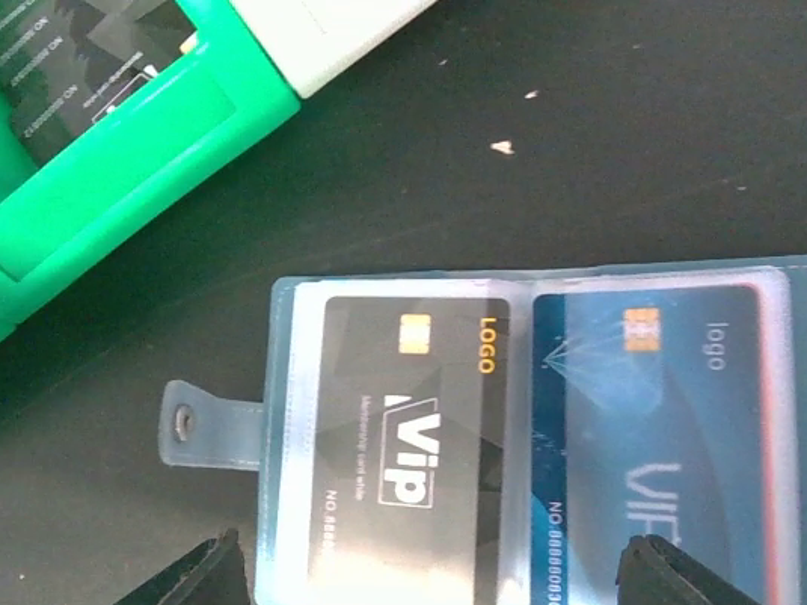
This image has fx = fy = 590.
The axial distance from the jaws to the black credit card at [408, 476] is 0.060 meters.
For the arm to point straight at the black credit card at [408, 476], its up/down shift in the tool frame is 0.026 meters down.
